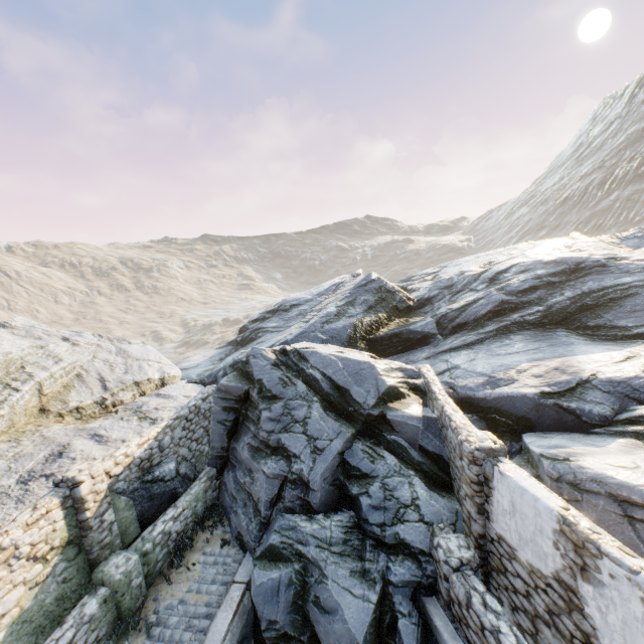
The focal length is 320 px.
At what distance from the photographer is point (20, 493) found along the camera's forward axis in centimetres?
809

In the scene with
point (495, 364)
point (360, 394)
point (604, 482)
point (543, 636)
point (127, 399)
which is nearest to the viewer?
point (543, 636)

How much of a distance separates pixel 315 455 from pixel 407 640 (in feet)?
12.7

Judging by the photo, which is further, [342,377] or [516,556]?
[342,377]

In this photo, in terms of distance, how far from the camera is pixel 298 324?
50.4 ft

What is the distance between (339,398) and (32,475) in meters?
8.69

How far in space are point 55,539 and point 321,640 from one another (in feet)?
19.0

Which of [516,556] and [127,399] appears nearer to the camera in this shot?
[516,556]

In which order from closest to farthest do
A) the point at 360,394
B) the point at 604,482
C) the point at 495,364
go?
the point at 604,482 → the point at 360,394 → the point at 495,364

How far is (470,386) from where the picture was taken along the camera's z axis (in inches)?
424

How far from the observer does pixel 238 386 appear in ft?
33.9

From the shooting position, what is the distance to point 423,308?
17.8 m

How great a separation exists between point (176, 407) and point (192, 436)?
1854 millimetres

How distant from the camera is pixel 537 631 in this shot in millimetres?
5391

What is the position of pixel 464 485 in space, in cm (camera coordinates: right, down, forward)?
(294, 338, 665)

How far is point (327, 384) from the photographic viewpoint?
980 cm

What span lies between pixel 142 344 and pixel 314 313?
33.6ft

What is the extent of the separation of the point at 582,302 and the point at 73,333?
2495cm

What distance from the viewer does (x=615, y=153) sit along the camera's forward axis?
260 ft

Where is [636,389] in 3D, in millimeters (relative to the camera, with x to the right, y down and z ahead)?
(8621, 1862, 8828)

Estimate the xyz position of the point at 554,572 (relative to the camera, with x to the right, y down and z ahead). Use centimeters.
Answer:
(352, 378, 487)

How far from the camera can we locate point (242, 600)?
23.4ft

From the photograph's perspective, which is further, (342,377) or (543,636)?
(342,377)
